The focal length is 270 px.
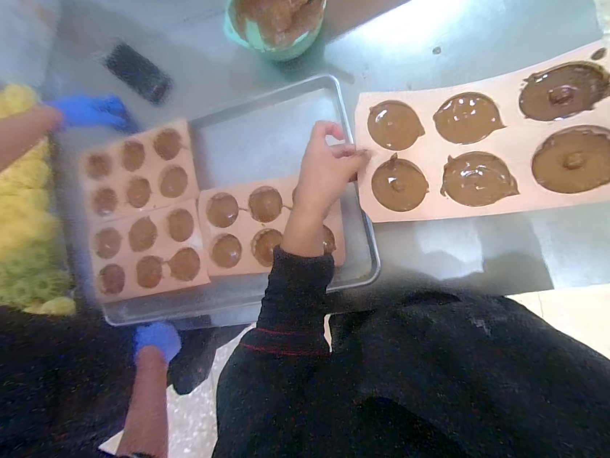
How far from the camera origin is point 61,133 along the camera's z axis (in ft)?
1.849

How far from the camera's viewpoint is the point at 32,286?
54.1 cm

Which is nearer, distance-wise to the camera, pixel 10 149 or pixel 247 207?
pixel 247 207

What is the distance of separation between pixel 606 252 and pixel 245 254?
1.923ft

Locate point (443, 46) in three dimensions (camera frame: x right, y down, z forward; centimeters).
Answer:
(25.1, -33.1, 48.2)

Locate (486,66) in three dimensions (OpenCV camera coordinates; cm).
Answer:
(31.6, -28.3, 46.4)

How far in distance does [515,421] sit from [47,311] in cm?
77.8

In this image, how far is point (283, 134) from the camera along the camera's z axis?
1.774 ft

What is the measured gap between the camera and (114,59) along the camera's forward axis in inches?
22.25

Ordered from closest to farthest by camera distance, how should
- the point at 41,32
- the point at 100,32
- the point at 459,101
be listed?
the point at 459,101, the point at 41,32, the point at 100,32

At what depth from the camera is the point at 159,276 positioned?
542mm

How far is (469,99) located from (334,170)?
0.206 meters

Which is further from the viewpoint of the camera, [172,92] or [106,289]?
[172,92]

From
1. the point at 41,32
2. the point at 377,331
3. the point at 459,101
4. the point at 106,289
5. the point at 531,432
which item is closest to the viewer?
the point at 531,432

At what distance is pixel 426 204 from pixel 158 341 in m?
0.564

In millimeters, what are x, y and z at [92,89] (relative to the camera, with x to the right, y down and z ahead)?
(-569, -372, 712)

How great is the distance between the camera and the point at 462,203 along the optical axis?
0.333 metres

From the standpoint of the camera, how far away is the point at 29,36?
593 millimetres

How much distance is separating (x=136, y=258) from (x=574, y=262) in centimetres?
78.9

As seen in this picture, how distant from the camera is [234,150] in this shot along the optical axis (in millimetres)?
534

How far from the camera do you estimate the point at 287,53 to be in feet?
1.607

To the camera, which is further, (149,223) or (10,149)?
(10,149)

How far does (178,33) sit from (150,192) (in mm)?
499
